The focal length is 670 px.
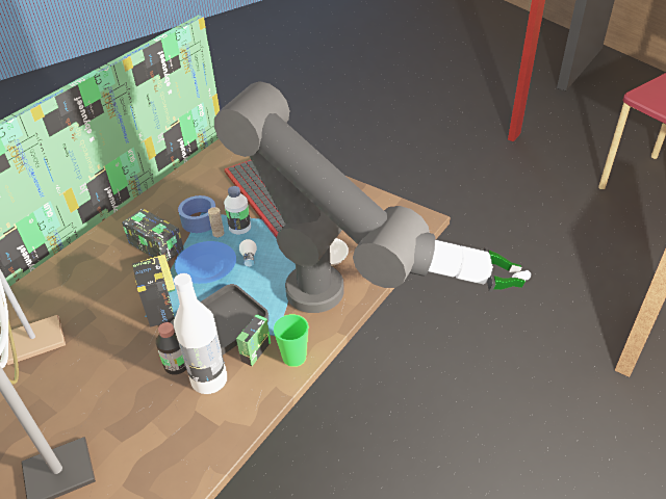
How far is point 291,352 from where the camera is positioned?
1.403 m

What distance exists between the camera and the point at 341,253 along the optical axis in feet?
5.522

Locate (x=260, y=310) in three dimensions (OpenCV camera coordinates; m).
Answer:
(-0.166, 0.140, 1.555)

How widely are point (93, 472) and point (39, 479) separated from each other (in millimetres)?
96

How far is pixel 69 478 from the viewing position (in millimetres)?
1259

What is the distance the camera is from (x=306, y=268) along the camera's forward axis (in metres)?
1.490

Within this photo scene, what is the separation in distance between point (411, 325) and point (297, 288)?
3.197ft

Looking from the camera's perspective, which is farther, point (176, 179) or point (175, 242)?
point (176, 179)

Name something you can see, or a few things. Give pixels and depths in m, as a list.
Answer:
- cup (291,331): 1.446 m
- bulb (248,252): 1.658 m
- box (254,340): 1.419 m
- plate (206,261): 1.682 m

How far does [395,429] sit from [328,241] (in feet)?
3.077

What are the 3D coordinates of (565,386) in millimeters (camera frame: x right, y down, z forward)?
(774, 455, 2231)

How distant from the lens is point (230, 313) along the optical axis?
5.101ft

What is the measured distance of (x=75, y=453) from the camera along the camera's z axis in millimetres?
1296

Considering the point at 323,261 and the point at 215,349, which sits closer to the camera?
the point at 215,349

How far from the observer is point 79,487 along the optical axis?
1.256 metres

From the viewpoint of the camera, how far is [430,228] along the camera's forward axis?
5.755ft

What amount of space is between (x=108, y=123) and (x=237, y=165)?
368 mm

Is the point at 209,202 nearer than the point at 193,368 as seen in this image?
No
